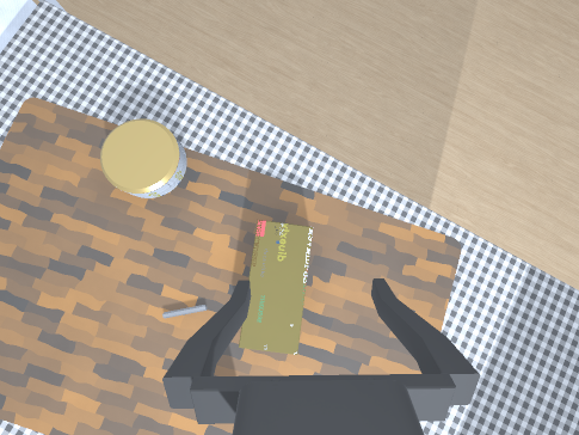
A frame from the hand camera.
Tell me if the spot at pixel [362, 141] is farther away than the can @ [143, 158].

yep

depth from camera for the spot at pixel [105, 306]
(in centimetres) Tell me briefly.

It's roughly 33.6 centimeters from the lens.

Taking depth into account, what's the distance between the box @ [277, 287] and the can @ [143, 158] (centimetres)? Tell me briefly.

Roughly 20.0 centimeters.

Estimate the distance from the camera to the box @ [277, 287]. (in centimetres) Tell me briefly.

Estimated at 30.3 centimeters.

Along the optical axis, what's the offset from the spot at pixel [228, 429] to the spot at pixel [432, 32] (centimetres)? Tell me briefly.

Something like 106.1 centimeters.

Compare the depth of the spot at pixel [418, 103] and the spot at pixel [497, 428]. Which is farther? Tell me briefly.

My answer is the spot at pixel [418, 103].

Range to the spot at pixel [356, 178] (centimetres)? Tell me briefly.

Roughly 36.2 centimeters from the viewpoint.

